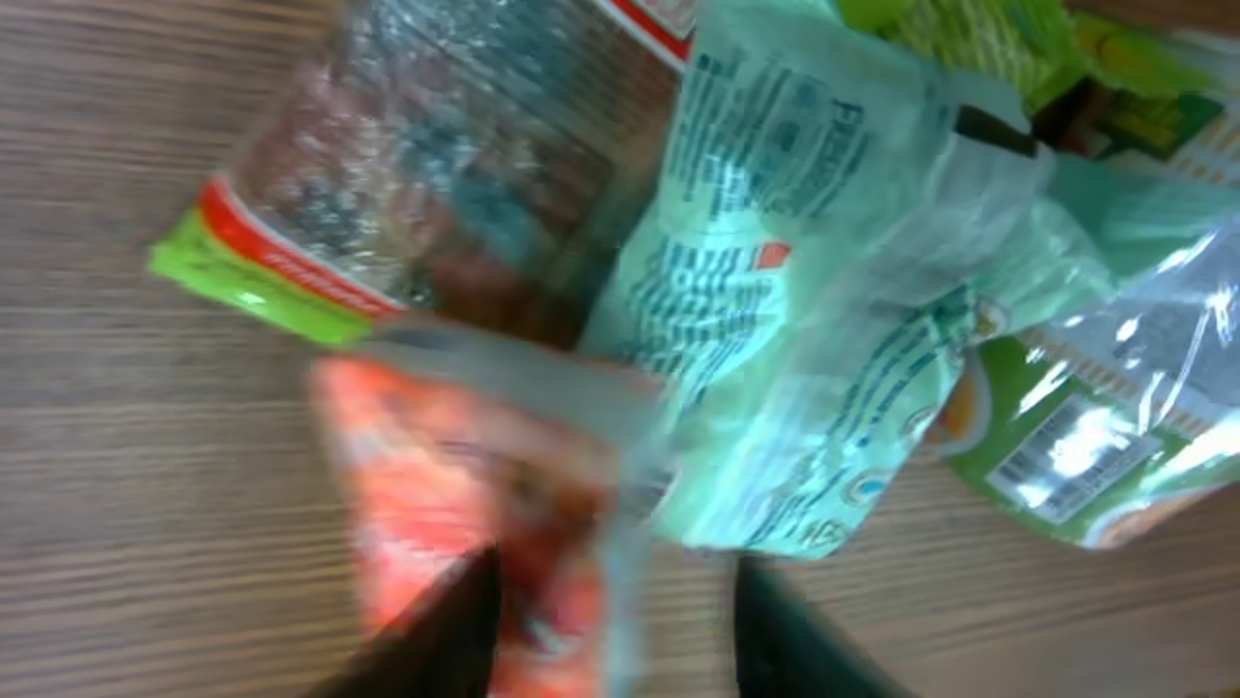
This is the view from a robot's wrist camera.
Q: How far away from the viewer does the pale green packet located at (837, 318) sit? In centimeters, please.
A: 10
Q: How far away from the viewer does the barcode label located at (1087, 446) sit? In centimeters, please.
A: 15
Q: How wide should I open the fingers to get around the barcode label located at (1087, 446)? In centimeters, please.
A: 2
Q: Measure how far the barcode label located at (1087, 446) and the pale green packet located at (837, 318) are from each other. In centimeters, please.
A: 9
